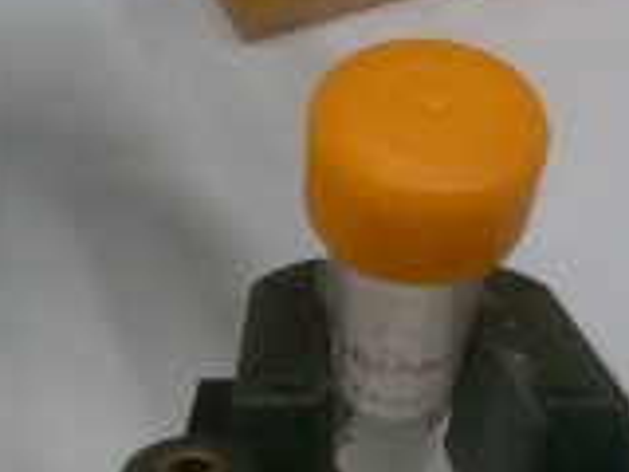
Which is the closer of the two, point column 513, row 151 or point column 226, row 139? Point column 513, row 151, it seems.
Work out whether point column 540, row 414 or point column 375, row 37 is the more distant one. Point column 375, row 37 is farther.
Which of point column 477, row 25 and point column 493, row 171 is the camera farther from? Point column 477, row 25, I'd say.
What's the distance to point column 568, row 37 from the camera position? 337 millimeters or so.
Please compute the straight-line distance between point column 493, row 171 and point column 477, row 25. Approximately 295 millimeters.
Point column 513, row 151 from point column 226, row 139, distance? roughly 243 millimeters
